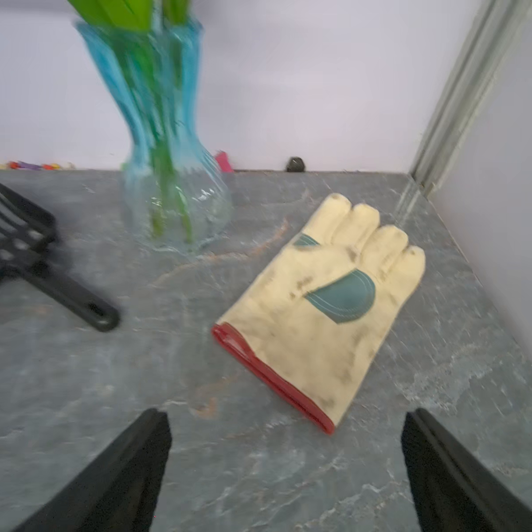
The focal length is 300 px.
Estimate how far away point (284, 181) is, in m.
0.427
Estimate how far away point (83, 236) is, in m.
0.325
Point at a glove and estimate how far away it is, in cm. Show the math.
Location: (319, 299)
Opposite edges: (274, 259), (380, 344)
Size in the image = √((380 − 274)² + (344 − 259)²) = 136 px
True size ≈ 12.9 cm
Distance = focal length × true size ÷ size in the image = 300 × 12.9 ÷ 136 = 28.5 cm
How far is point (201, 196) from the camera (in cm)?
29.3
